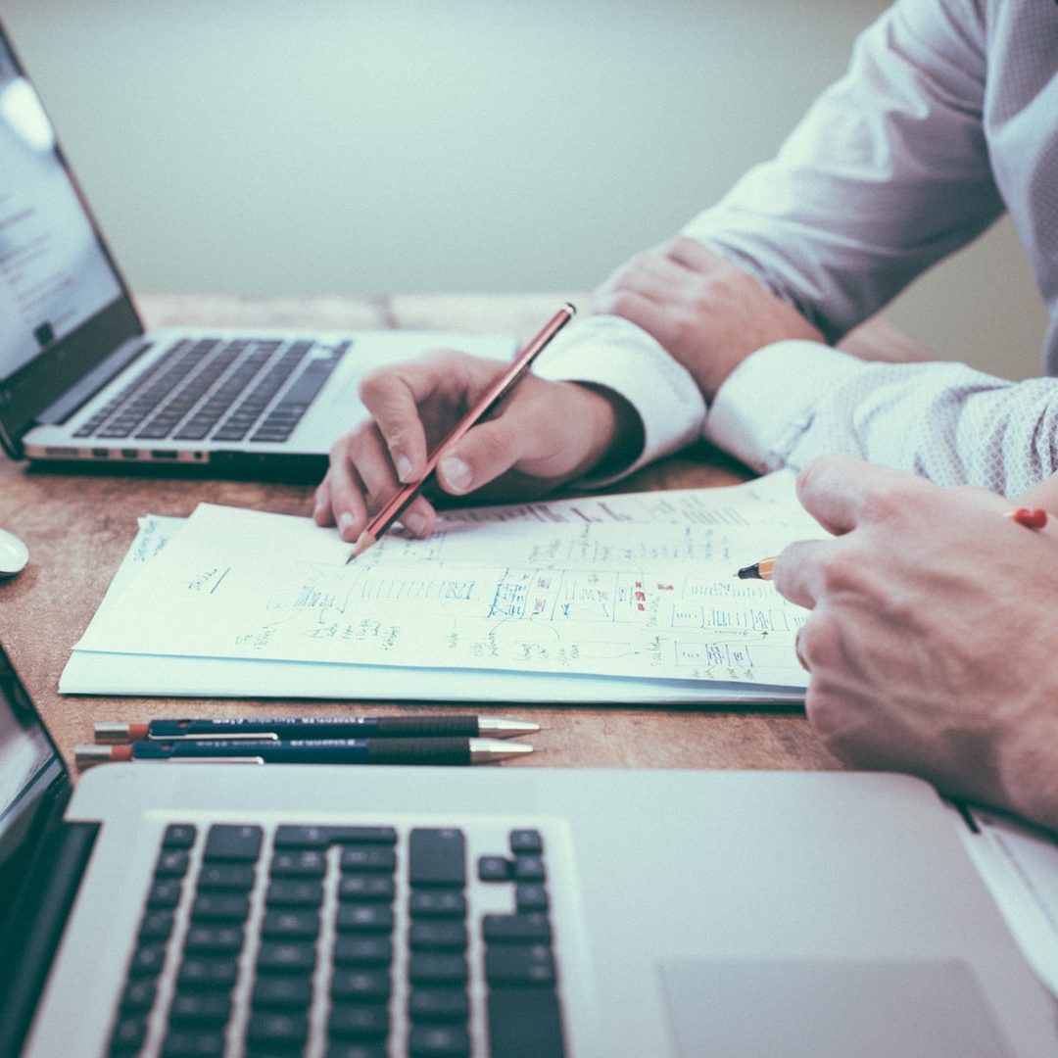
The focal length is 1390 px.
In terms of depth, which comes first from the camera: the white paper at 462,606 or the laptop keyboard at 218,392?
Looks like the white paper.
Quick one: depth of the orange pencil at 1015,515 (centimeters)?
The camera is 43.9 centimeters from the orange pencil at 1015,515.
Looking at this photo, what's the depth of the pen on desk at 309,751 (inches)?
16.7 inches or so.
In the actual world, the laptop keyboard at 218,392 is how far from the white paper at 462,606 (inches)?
It's about 9.2 inches.
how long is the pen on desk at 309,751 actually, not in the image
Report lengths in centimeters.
13.9 centimeters or so.
